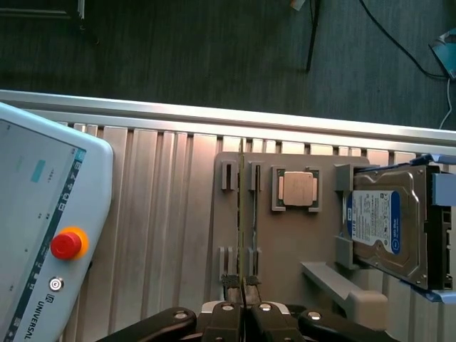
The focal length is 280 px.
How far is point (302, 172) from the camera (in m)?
0.36
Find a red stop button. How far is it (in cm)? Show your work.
Pixel: (67, 244)
Edge pixels: (66, 232), (66, 259)
Size in the image = 259 - 232 = 27 px
Actual size: about 2.9 cm
Depth = focal length * actual size / size in the image = 280 * 2.9 / 27 = 30.1 cm
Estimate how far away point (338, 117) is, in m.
1.28
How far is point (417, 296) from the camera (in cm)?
38.0
